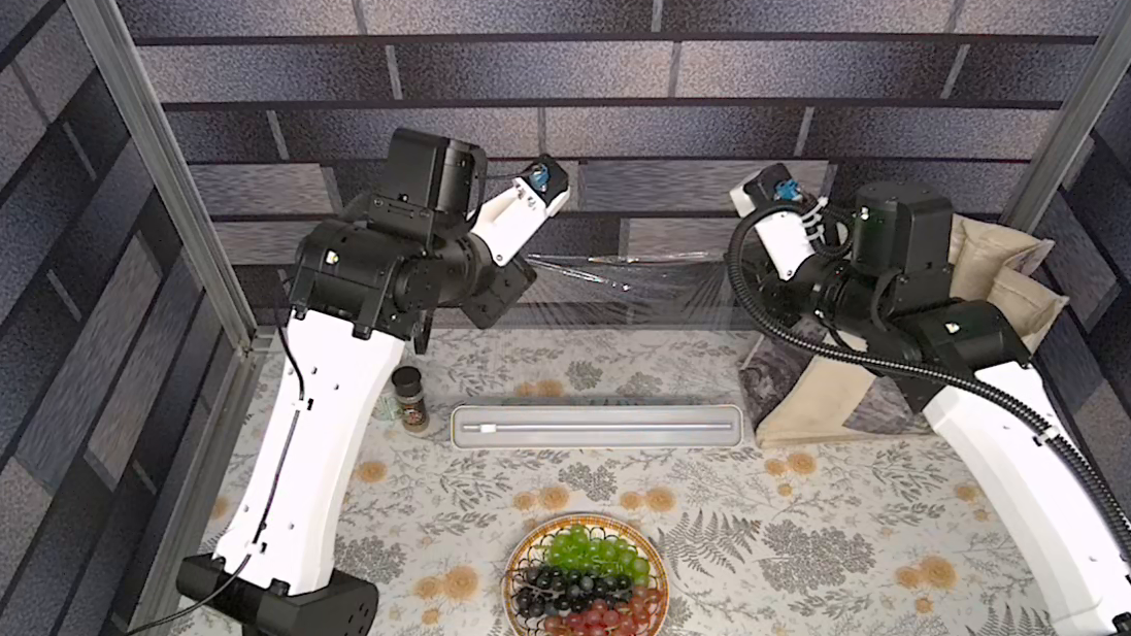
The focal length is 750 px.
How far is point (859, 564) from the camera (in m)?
0.97
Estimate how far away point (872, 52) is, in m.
0.93
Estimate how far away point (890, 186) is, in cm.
58.2
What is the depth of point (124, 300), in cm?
94.9
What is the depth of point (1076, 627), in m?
0.46
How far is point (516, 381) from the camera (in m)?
1.17
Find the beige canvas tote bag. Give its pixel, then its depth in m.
(991, 262), 0.964 m
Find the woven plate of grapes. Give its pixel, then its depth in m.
(587, 592), 0.899 m
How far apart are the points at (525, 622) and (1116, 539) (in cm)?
61.3
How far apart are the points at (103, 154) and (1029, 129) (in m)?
1.19
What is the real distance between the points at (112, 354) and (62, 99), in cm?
29.2
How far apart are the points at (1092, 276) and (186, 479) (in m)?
1.28
